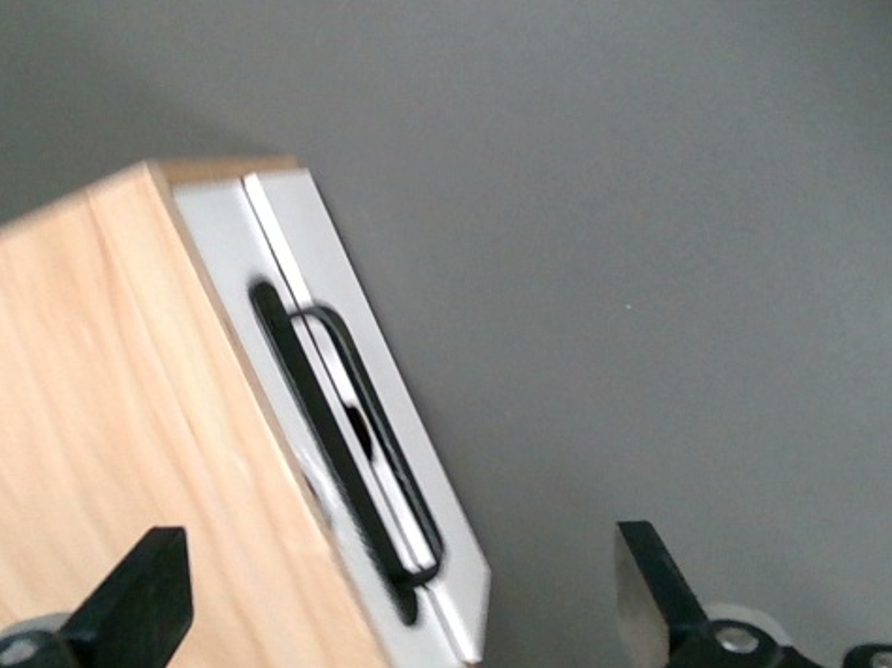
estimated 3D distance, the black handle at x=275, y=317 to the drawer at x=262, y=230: 0.065 m
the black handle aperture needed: 0.037 m
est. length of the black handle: 0.165 m
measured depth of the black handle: 0.373 m
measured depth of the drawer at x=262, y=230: 0.413 m
